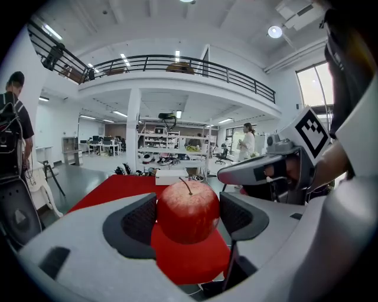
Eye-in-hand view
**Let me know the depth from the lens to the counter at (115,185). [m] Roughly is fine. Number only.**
0.5

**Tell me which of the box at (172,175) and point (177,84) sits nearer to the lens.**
box at (172,175)

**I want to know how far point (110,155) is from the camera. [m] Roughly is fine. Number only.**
4.6

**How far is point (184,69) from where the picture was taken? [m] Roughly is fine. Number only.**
2.1

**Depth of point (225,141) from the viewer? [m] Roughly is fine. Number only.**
6.1

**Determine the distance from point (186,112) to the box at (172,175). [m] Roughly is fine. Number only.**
4.7

